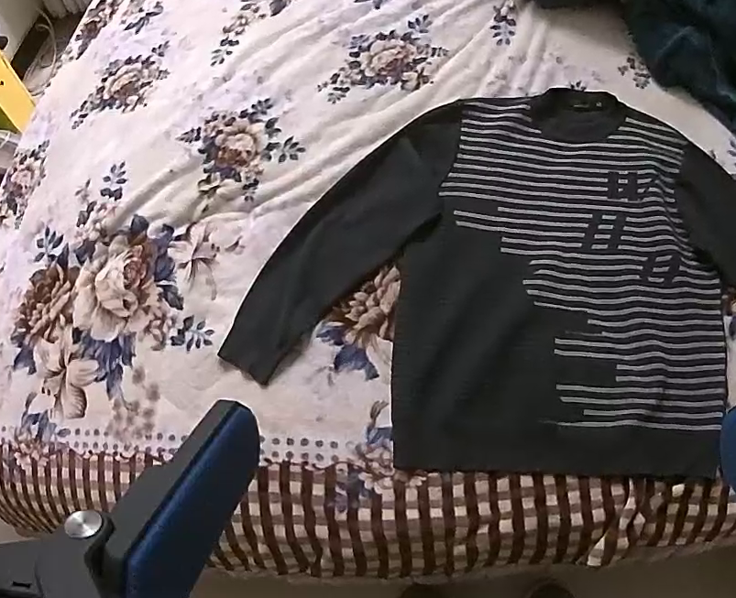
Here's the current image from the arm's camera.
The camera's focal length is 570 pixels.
Measured from the camera, the floral bed located at (x=262, y=57) is 984 mm away.
The distance from the camera to the sweater located at (x=556, y=295) is 742 mm.
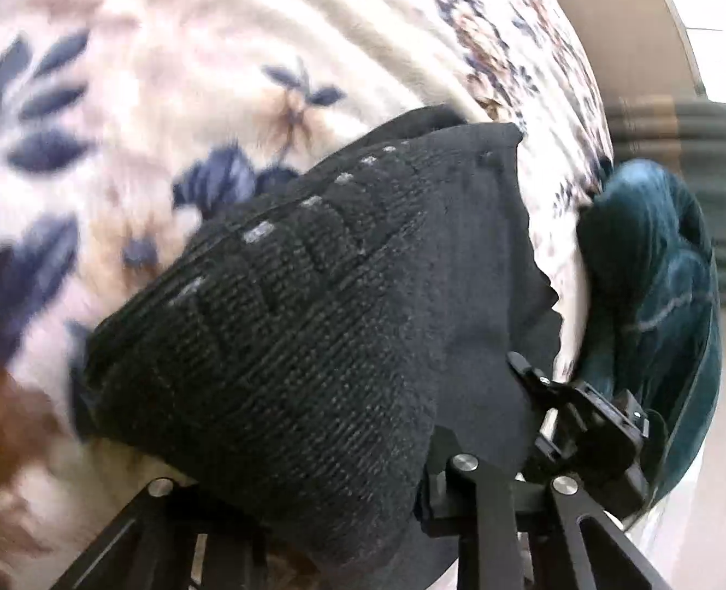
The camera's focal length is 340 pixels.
Measured from the camera, the small black knit garment located at (x=313, y=322) is 69 mm away.
The distance from the camera to the surface at (x=178, y=195) is 104 mm.
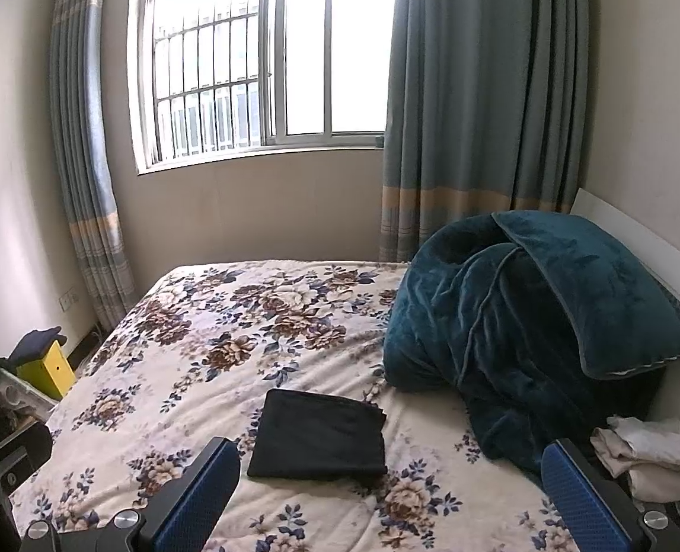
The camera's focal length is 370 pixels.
Measured from the camera, the teal plush blanket located at (x=516, y=324) is 915 mm away.
The distance from the camera to the surface at (x=440, y=378) is 967 mm.
